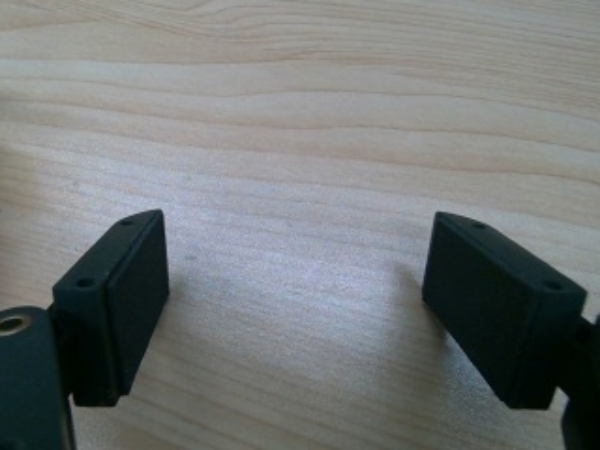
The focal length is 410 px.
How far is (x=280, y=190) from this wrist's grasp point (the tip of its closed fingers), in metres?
0.018

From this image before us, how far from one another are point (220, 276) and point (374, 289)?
0.129 feet

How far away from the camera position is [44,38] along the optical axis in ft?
0.467

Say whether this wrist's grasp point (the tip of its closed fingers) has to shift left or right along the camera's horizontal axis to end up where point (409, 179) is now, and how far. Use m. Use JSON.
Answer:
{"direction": "right", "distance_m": 0.033}

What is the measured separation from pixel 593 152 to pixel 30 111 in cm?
17.9

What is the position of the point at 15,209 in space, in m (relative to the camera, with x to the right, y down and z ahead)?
(-0.080, -0.005, 0.108)

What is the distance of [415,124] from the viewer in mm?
134

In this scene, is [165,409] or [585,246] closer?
[165,409]

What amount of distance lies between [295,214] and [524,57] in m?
0.108

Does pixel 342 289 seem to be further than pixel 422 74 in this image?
No

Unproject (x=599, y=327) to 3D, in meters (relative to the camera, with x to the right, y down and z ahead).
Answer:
(0.044, 0.015, 0.064)

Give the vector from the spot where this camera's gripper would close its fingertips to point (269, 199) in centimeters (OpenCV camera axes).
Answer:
(-0.8, -1.4, 0.4)

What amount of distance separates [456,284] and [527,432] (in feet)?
0.128

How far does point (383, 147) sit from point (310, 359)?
0.068 m

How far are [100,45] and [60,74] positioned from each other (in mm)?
18

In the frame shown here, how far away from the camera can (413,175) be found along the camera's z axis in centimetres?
12.4

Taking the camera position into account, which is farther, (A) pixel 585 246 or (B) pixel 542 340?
(A) pixel 585 246

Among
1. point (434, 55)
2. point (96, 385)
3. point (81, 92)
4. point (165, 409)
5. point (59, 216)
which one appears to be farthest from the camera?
point (434, 55)

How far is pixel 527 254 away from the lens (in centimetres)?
7.7

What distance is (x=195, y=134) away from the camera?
0.413 ft

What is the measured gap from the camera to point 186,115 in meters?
0.129

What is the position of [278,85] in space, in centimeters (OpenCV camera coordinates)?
(-0.8, -4.8, 13.8)

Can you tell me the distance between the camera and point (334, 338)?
9.9 cm

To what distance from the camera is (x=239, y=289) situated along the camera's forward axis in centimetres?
10.3

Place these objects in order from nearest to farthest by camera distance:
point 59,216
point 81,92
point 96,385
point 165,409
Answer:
point 96,385, point 165,409, point 59,216, point 81,92

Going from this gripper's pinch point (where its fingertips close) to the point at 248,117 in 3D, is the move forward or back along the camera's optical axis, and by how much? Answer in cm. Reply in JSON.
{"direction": "forward", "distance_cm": 1.8}

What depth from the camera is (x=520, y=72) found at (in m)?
0.150
